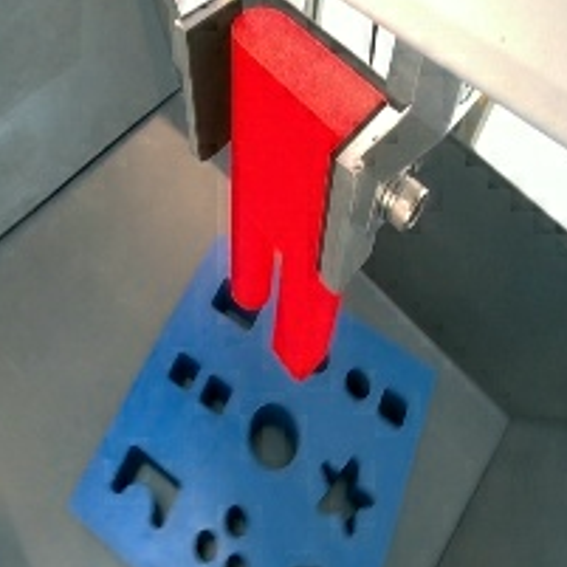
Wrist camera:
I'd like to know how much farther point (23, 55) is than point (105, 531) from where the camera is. Around 5.7 inches
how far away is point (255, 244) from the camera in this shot Around 6.8 inches
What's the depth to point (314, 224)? Around 5.0 inches
